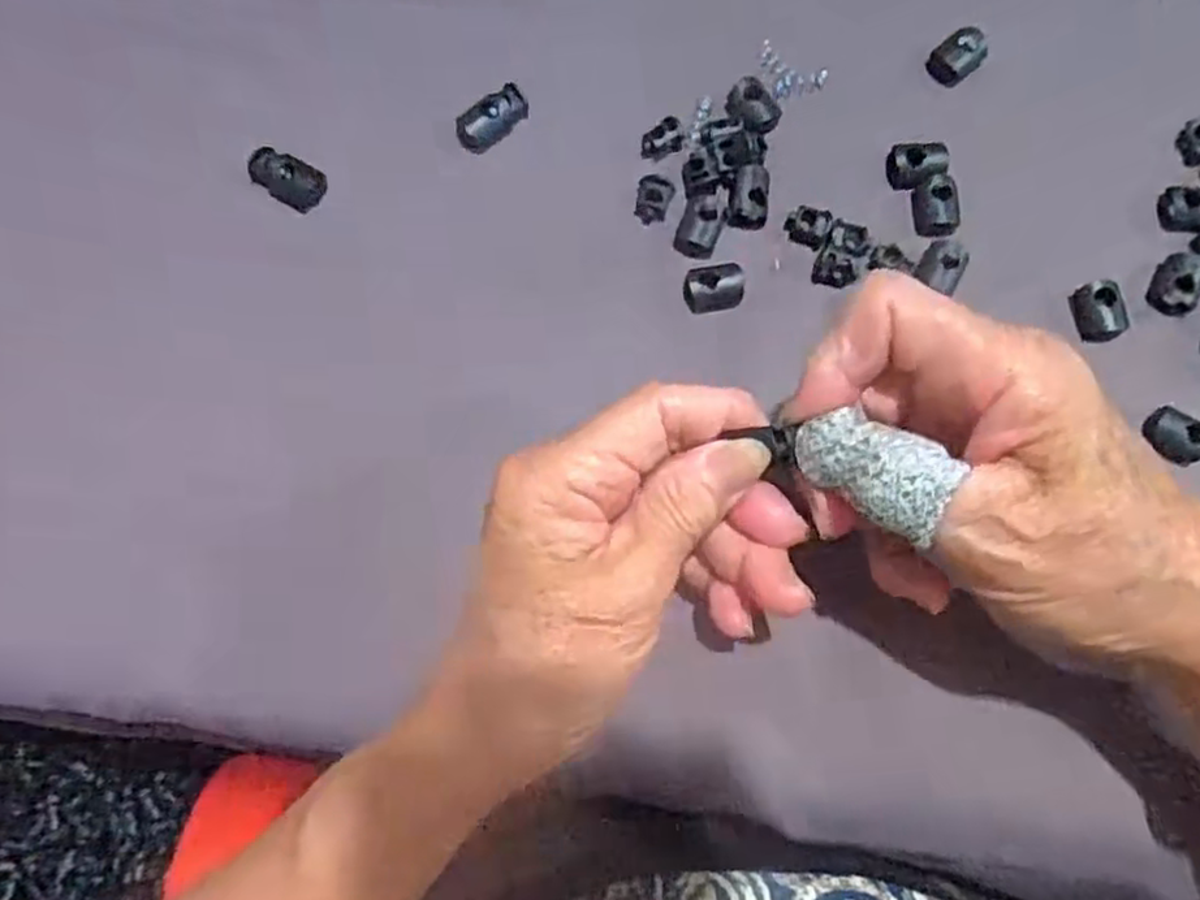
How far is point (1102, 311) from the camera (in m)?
0.300
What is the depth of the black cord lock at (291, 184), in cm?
31.9
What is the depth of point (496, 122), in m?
0.317
